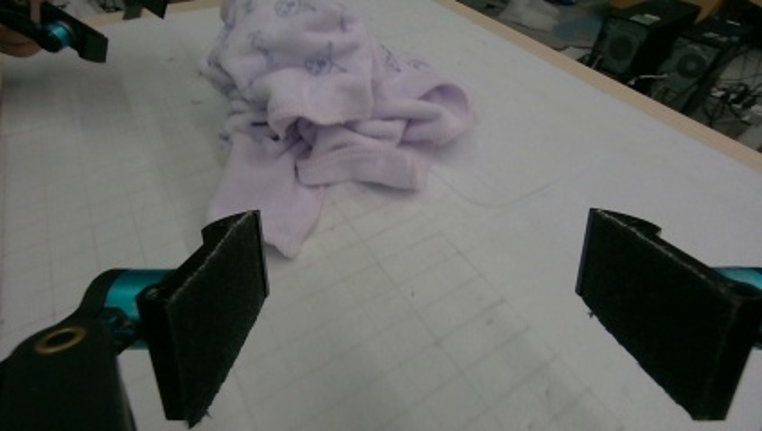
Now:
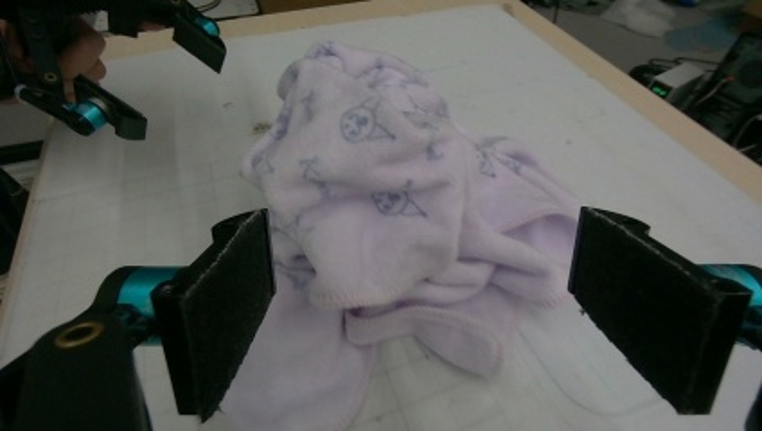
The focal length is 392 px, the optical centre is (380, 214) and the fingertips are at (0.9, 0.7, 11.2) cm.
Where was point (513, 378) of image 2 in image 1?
[429, 195]
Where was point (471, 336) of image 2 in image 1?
[392, 157]
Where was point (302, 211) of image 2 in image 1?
[254, 75]
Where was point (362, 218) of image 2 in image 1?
[299, 76]
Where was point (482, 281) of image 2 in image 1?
[398, 133]
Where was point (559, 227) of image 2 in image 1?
[451, 100]
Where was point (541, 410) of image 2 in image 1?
[450, 209]
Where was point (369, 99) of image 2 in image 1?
out of view
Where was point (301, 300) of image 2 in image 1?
[260, 151]
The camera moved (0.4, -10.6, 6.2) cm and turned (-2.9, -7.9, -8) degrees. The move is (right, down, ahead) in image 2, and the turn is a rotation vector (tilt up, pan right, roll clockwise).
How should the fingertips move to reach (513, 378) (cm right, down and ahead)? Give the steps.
In image 1: (429, 195)
Lens distortion: small
Corrected for the turn = (429, 195) rotated by (2.9, 7.9, 8) degrees = (489, 185)
Disparity in y = 185 − 378 = -193 px
Pixels from centre = 185 − 214 = -29 px
Depth = (focal length × move down − pixels from centre × move ahead) ÷ disparity = (392 × (-10.6) − (-29) × 6.2) ÷ (-193) = (-4155.2 − (-179.8)) ÷ (-193) = -3975.4 ÷ (-193) = 20.6 cm
Right of the camera = (x − centre x) × depth ÷ focal length = (513 − 380) × 20.6 ÷ 392 = 7.0 cm
Down from the camera = (y − centre y) × depth ÷ focal length = (378 − 214) × 20.6 ÷ 392 = 8.6 cm
Offset = (right, down, depth) − fingertips = (7.0, 8.6, 20.6) − (0.9, 0.7, 11.2) = (6.1, 7.9, 9.4) cm
Is that point where the fingertips would close? no
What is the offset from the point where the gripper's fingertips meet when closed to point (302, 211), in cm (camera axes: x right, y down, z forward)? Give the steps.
In image 1: (254, 75)
Lens distortion: small
Corrected for the turn = (254, 75) rotated by (2.9, 7.9, 8) degrees = (331, 45)
Disparity in y = 45 − 211 = -166 px
Pixels from centre = 45 − 214 = -169 px
Depth = (focal length × move down − pixels from centre × move ahead) ÷ disparity = (392 × (-10.6) − (-169) × 6.2) ÷ (-166) = (-4155.2 − (-1047.8)) ÷ (-166) = -3107.4 ÷ (-166) = 18.7 cm
Right of the camera = (x − centre x) × depth ÷ focal length = (302 − 380) × 18.7 ÷ 392 = -3.7 cm
Down from the camera = (y − centre y) × depth ÷ focal length = (211 − 214) × 18.7 ÷ 392 = -0.1 cm
Offset = (right, down, depth) − fingertips = (-3.7, -0.1, 18.7) − (0.9, 0.7, 11.2) = (-4.6, -0.8, 7.5) cm
Is that point where the fingertips would close? no
